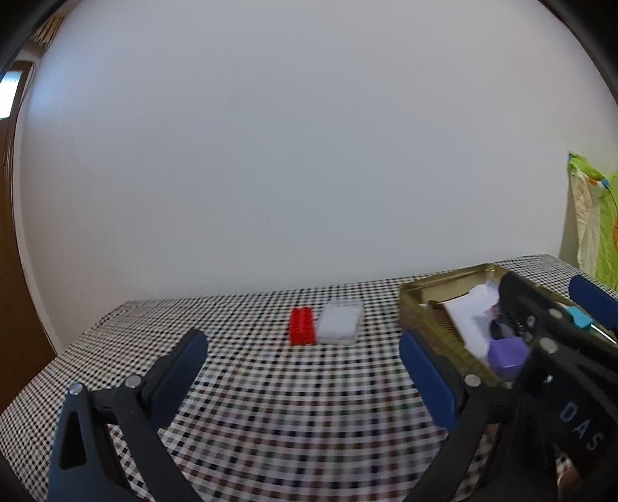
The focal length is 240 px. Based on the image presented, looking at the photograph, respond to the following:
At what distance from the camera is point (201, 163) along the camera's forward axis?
40.4 centimetres

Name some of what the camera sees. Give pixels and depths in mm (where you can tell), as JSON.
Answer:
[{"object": "red brick", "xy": [301, 326], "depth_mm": 298}, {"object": "tin", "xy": [433, 294], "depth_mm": 295}, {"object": "clear white box", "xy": [340, 326]}, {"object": "checked table", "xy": [270, 386], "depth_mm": 222}]

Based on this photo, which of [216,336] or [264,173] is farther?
[264,173]

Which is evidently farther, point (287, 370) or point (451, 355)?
point (287, 370)

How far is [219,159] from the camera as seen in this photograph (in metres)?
0.399

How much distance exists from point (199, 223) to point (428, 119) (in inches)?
19.20

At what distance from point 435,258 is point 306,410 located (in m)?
0.365

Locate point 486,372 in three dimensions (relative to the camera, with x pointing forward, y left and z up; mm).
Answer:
(131, -150, -90)

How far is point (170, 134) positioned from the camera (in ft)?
1.277

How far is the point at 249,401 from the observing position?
204 mm

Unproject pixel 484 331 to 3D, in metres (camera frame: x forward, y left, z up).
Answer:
(0.224, -0.233, -0.090)

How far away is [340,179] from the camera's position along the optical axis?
388 millimetres

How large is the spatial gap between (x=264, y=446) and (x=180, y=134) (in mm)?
523

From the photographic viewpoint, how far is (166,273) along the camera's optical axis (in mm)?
477

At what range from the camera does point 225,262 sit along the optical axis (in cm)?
45.3

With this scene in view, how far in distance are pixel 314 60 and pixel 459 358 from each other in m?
0.502

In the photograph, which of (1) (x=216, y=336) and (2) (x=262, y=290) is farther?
(2) (x=262, y=290)

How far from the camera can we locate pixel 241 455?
141 millimetres
